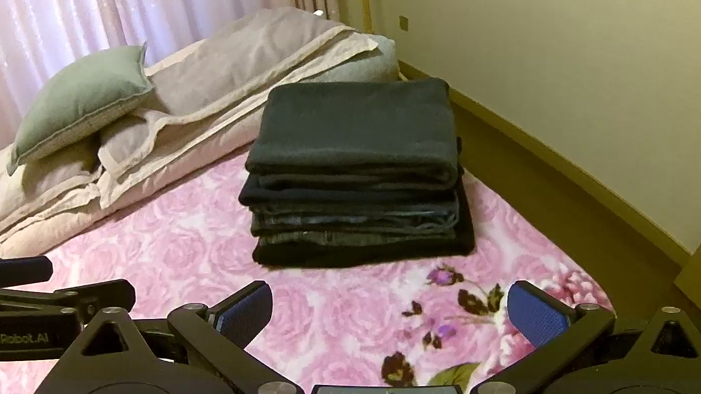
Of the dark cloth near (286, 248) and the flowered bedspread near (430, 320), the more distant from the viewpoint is the dark cloth.
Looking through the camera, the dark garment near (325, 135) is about 21 in away.
